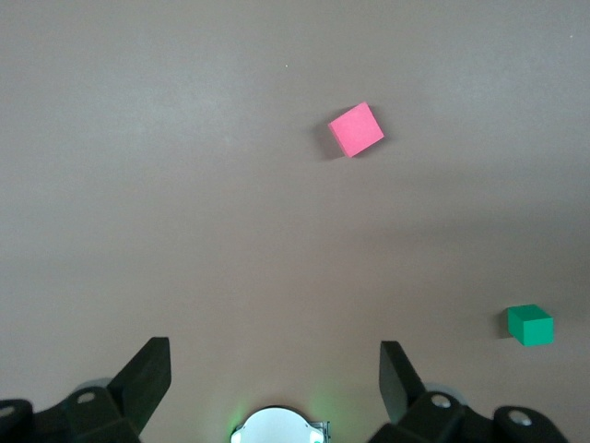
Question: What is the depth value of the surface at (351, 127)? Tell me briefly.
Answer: The surface at (351, 127) sits 53.0 centimetres from the camera.

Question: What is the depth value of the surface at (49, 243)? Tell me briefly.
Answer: The surface at (49, 243) sits 64.6 centimetres from the camera.

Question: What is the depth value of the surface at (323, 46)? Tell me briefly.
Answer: The surface at (323, 46) sits 55.3 centimetres from the camera.

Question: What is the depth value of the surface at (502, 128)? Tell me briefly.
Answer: The surface at (502, 128) sits 57.3 centimetres from the camera.

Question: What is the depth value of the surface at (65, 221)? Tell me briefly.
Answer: The surface at (65, 221) sits 63.5 centimetres from the camera.

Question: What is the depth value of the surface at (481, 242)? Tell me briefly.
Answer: The surface at (481, 242) sits 62.0 centimetres from the camera.

